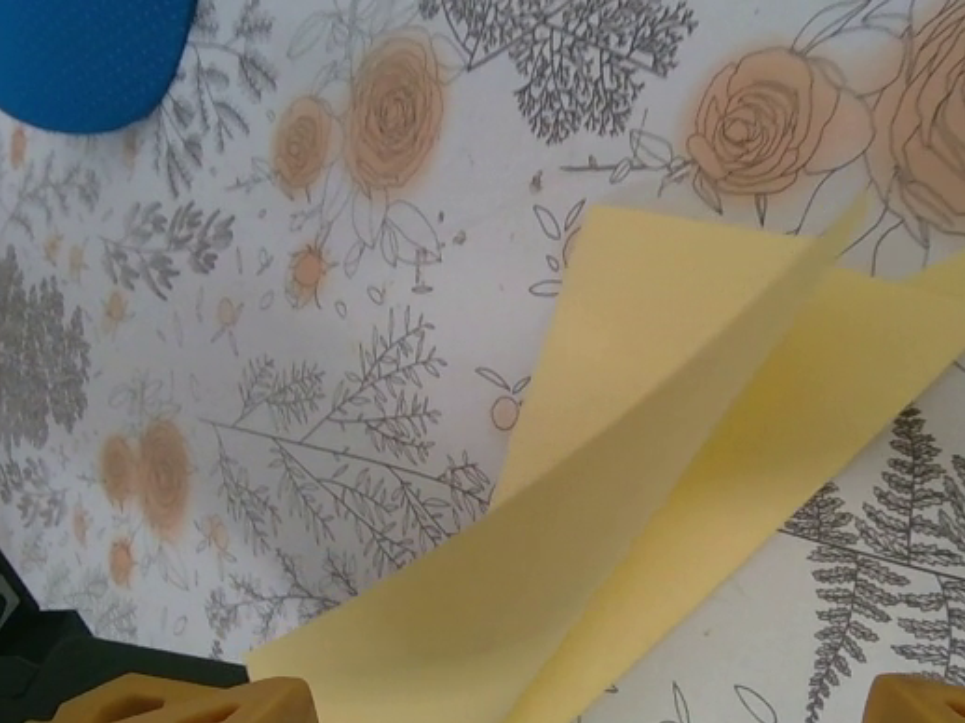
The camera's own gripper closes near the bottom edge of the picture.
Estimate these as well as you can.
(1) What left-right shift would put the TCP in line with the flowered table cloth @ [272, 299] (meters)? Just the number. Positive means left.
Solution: 0.100
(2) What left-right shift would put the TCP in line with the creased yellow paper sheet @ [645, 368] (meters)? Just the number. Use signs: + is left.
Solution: -0.011
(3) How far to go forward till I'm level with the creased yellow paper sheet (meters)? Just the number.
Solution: 0.071
